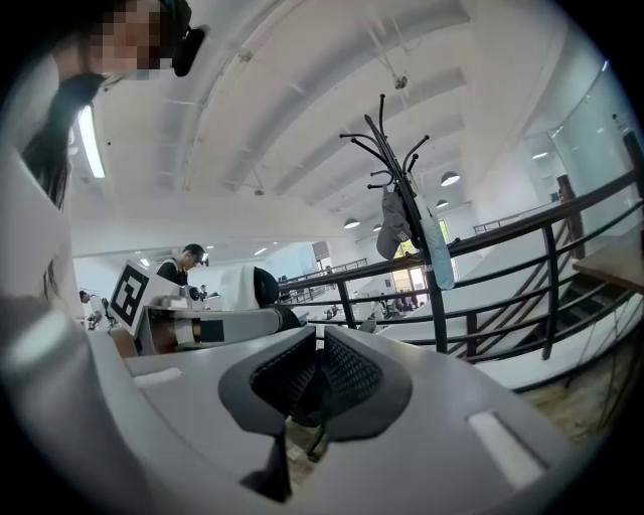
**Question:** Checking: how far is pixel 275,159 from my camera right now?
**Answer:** ~2.90 metres.

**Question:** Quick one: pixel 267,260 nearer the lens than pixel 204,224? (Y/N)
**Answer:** N.

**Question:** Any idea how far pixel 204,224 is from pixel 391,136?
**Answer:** ~4.71 metres.

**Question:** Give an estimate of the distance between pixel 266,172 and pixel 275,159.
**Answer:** ~0.43 metres.

